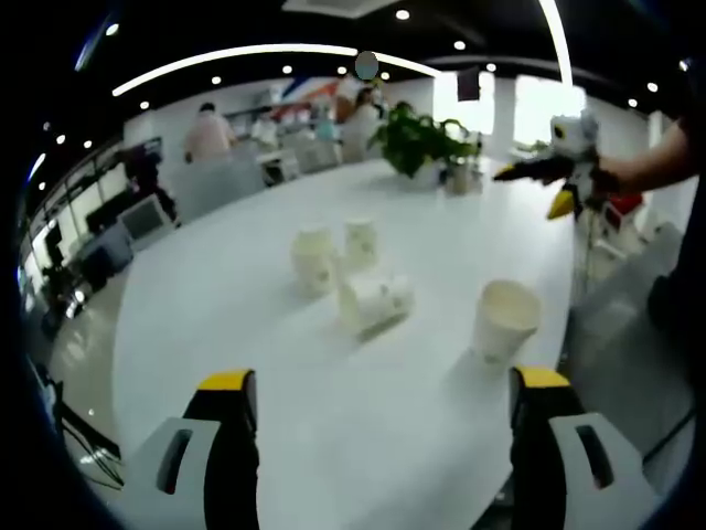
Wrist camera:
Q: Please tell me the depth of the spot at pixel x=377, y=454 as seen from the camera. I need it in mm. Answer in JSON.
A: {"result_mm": 177}
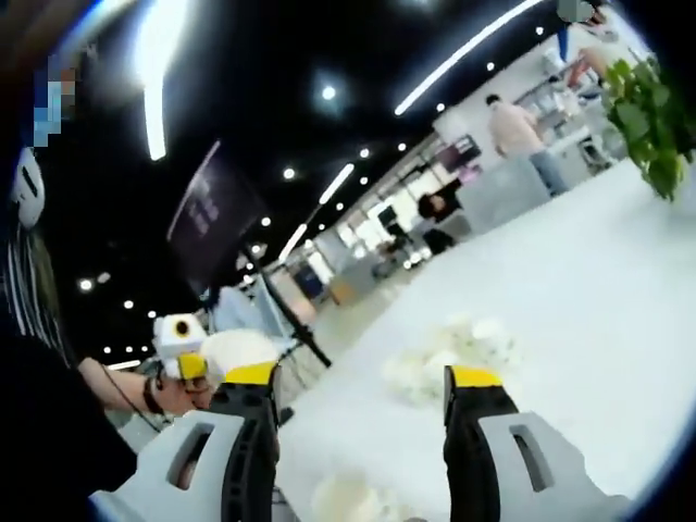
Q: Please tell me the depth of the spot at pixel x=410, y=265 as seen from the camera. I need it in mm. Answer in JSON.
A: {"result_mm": 5139}
